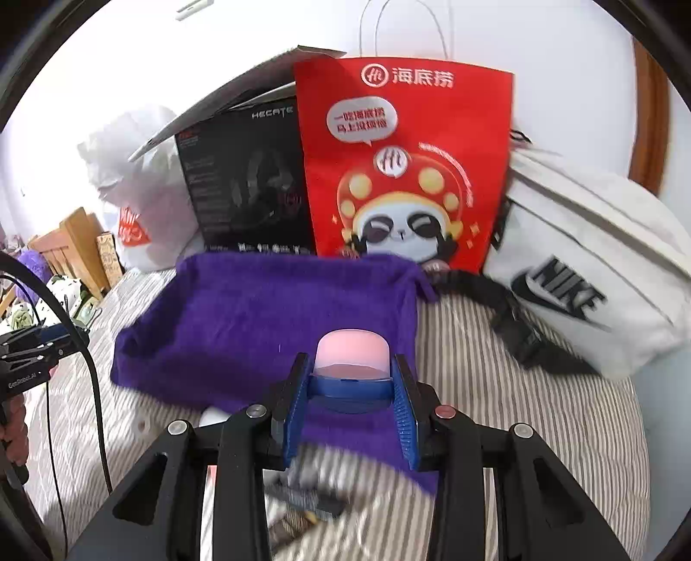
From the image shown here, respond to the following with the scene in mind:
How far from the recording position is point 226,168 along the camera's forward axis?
310 mm

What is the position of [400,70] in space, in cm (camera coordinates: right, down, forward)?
(4.9, -22.0, 19.0)

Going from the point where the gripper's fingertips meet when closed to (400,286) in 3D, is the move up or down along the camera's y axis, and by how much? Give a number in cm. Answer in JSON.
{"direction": "up", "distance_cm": 4.4}

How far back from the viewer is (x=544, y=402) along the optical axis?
0.202 metres

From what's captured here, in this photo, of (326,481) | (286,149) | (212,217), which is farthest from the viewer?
(212,217)

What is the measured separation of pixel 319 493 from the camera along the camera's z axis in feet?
0.546

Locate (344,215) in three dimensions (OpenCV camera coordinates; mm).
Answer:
(-7, -94, 312)

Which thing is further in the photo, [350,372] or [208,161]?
[208,161]

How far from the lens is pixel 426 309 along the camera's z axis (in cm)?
31.1

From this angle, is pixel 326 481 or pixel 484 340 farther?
pixel 484 340

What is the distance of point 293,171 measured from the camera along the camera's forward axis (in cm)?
30.3

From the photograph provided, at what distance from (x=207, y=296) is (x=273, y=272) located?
4.11 inches

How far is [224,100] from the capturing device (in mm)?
209

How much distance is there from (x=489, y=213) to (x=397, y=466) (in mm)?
277

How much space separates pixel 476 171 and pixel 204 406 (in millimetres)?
356

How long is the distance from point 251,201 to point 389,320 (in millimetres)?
249

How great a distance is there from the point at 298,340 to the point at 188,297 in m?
0.193

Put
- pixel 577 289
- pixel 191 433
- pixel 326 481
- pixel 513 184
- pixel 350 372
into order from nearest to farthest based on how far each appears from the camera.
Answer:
pixel 191 433
pixel 350 372
pixel 326 481
pixel 577 289
pixel 513 184

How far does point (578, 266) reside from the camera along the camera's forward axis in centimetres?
20.0

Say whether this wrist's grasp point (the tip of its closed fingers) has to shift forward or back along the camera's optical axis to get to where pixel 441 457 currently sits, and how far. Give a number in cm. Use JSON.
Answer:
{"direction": "back", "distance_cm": 6.9}

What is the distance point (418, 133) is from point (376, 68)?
0.083 meters

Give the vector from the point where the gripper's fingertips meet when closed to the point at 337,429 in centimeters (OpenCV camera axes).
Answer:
(-1.1, 6.4, 4.7)

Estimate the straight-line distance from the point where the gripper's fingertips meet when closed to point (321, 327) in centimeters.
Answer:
16.5

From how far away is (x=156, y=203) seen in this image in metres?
0.312

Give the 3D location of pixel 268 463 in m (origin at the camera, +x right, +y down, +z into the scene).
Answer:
(-0.023, 0.048, 0.061)

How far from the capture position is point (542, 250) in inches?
9.22

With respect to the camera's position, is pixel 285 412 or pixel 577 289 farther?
pixel 577 289
